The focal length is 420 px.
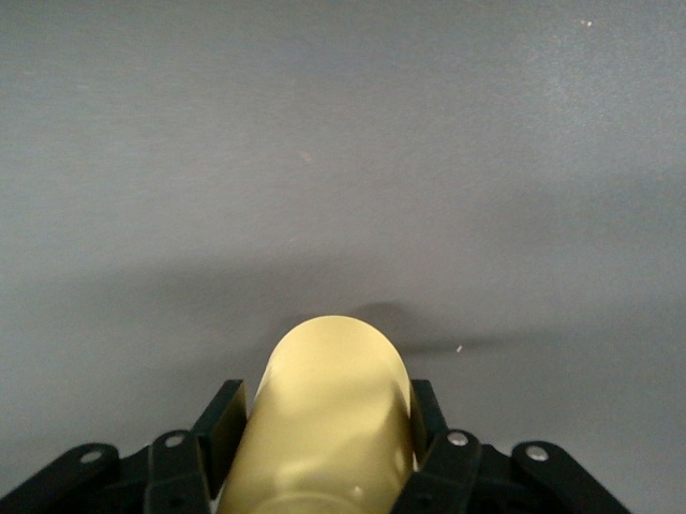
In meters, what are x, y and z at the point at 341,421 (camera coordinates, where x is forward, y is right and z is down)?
(0.121, -0.001, 0.047)

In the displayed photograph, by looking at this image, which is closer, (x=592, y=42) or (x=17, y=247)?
(x=592, y=42)

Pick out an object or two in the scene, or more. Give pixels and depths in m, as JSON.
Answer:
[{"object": "yellow cup", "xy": [322, 419], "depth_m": 0.121}]

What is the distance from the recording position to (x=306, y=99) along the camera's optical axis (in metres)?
0.193

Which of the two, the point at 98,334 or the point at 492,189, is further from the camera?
the point at 98,334

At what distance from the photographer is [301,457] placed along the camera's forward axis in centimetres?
10.9

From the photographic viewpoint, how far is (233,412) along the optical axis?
0.140 m

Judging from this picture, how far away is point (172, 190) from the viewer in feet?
0.677

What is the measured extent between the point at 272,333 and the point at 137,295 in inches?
2.95

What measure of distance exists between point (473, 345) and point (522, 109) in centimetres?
11.6

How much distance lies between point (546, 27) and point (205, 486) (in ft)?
0.699

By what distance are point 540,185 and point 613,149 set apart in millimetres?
36

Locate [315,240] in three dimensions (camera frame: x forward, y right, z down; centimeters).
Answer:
(20.7, -1.5, -0.9)

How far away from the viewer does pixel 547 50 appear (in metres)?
0.183

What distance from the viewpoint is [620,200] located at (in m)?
0.194

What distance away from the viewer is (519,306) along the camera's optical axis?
207mm

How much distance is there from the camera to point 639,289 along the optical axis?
0.202 m
